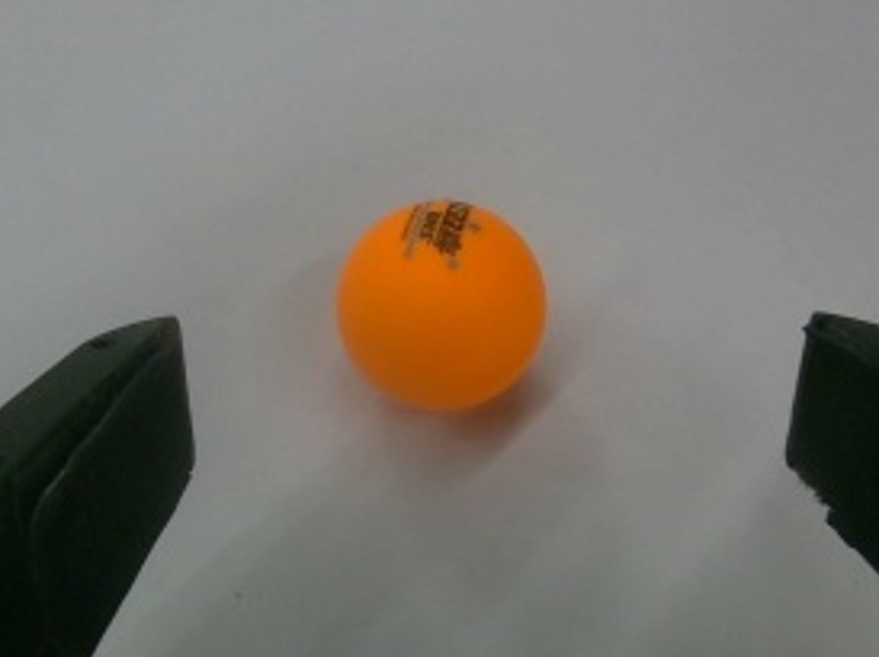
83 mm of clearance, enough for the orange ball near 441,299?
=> Yes
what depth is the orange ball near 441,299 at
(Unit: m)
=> Roughly 0.12 m.
